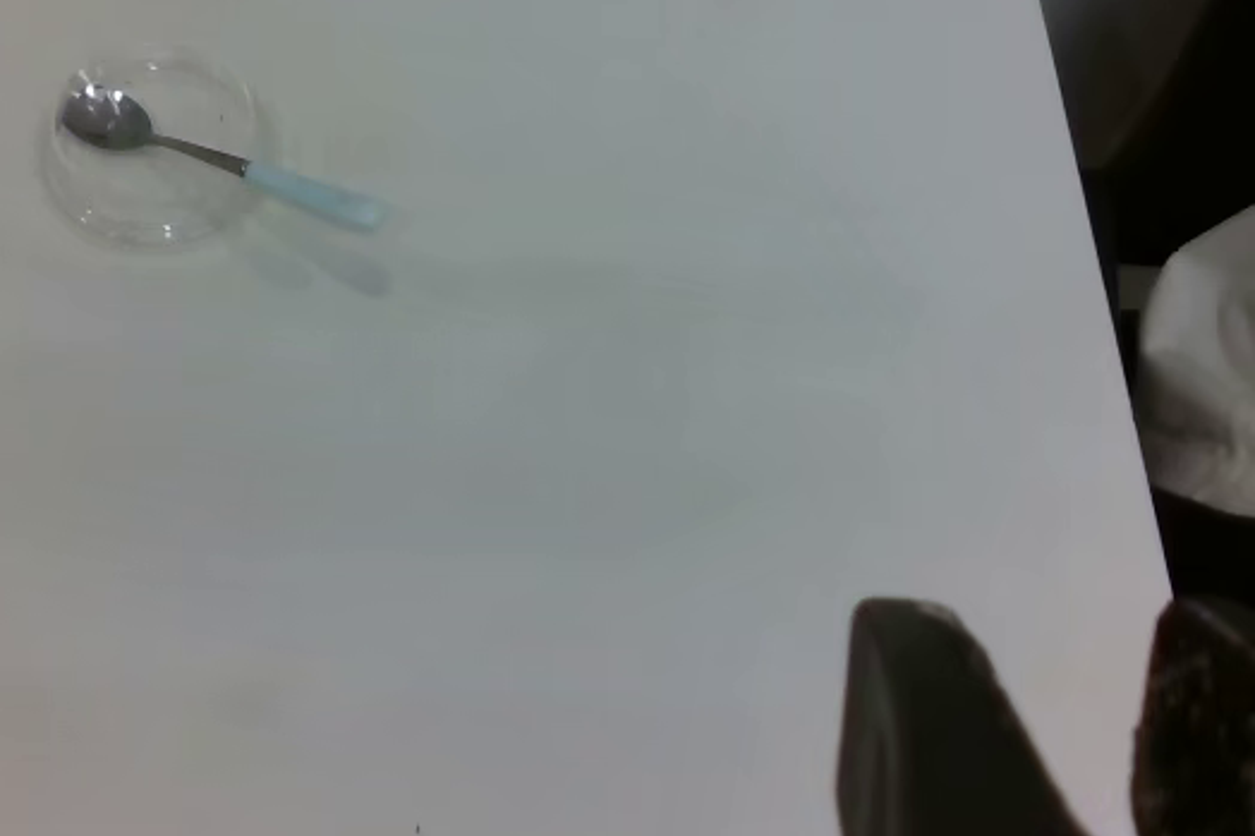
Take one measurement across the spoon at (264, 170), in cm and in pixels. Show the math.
True size ≈ 12.8 cm
Edges: (66, 104), (384, 210)
Apparent size = √((384 − 66)² + (210 − 104)²) = 335 px
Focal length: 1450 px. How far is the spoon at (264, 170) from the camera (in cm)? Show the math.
Distance from the camera = focal length × true size / apparent size = 1450 × 12.8 / 335 = 55.4 cm
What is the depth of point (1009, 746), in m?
0.099
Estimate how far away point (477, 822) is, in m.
0.443
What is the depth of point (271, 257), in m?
0.540
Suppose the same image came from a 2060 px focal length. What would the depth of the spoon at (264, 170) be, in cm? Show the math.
Distance from the camera = focal length × true size / apparent size = 2060 × 12.8 / 335 = 78.7 cm
